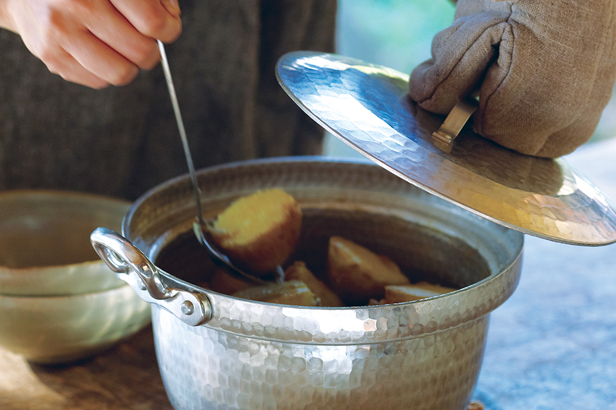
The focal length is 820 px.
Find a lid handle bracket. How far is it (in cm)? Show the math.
Pixel: (454, 123)
Edges: (437, 147), (472, 98)
Apparent size = √((472 - 437)² + (147 - 98)²) = 60 px
True size ≈ 3.2 cm
Depth = focal length × true size / apparent size = 820 × 3.2 / 60 = 43.7 cm
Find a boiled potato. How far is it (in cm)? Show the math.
Pixel: (259, 230)
Edges: (224, 252), (298, 205)
Apparent size = √((298 - 224)² + (252 - 205)²) = 88 px
True size ≈ 5.6 cm
Depth = focal length × true size / apparent size = 820 × 5.6 / 88 = 52.2 cm
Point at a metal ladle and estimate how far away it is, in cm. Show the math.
Pixel: (200, 220)
Edges: (158, 40), (242, 278)
Apparent size = √((242 - 158)² + (278 - 40)²) = 252 px
True size ≈ 16.6 cm
Depth = focal length × true size / apparent size = 820 × 16.6 / 252 = 54.0 cm
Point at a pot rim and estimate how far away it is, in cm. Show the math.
Pixel: (356, 315)
Edges: (122, 231), (502, 302)
Apparent size = √((502 - 122)² + (302 - 231)²) = 387 px
True size ≈ 19.5 cm
Depth = focal length × true size / apparent size = 820 × 19.5 / 387 = 41.3 cm
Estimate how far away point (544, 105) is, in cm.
44.1
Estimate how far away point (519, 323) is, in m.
0.638
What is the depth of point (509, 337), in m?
0.621
